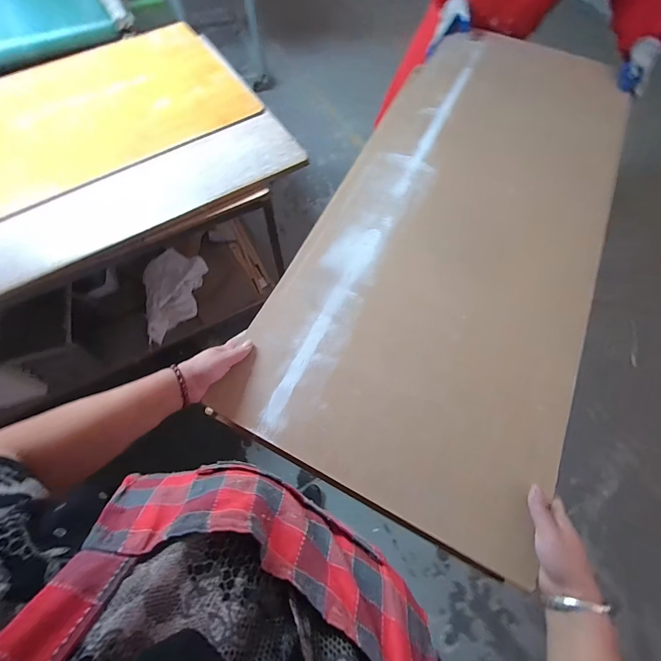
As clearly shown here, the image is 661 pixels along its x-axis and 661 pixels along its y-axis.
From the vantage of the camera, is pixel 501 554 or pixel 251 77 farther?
pixel 251 77

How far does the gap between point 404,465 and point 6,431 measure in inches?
18.31

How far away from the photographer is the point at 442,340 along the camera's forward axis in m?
0.54

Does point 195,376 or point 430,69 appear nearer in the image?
point 195,376

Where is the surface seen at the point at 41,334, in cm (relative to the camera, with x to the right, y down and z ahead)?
(-94.7, 1.2, 103.1)

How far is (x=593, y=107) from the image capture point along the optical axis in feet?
2.43

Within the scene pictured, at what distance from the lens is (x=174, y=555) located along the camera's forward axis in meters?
0.18

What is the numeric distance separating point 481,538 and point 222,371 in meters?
0.42

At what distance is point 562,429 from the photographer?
475mm

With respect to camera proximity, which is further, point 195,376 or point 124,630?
point 195,376

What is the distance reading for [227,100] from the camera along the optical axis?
0.99 metres

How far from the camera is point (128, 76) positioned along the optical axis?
1054 millimetres

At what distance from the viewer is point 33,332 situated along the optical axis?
1.00 m

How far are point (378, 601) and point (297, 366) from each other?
1.030ft

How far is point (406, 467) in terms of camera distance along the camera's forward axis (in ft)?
1.58

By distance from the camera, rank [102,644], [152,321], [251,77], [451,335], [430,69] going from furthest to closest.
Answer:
[251,77] → [152,321] → [430,69] → [451,335] → [102,644]

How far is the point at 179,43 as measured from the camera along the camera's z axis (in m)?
1.05

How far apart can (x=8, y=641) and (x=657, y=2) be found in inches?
58.47

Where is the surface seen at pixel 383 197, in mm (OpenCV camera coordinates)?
(103, -266, 637)

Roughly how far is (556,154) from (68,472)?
100.3 centimetres

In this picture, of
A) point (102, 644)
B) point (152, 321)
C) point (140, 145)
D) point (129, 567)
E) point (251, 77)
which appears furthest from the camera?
point (251, 77)

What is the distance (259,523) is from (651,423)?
173.7cm

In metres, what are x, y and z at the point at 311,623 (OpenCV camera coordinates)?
(-0.012, 0.182, 0.207)
